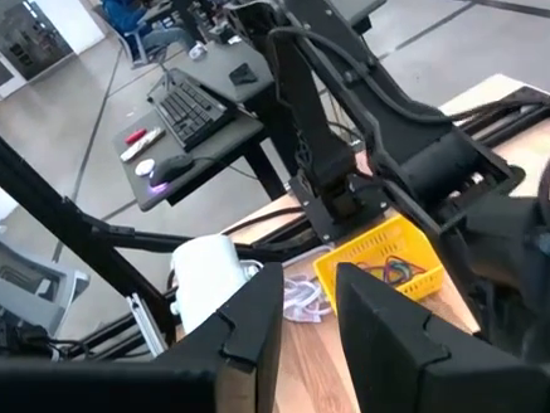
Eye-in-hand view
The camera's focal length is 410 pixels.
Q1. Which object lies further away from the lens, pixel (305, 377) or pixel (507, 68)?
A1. Pixel (507, 68).

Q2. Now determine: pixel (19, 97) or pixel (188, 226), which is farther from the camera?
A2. Pixel (19, 97).

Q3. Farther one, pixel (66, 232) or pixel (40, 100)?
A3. Pixel (40, 100).

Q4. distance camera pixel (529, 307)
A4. 0.26 meters.

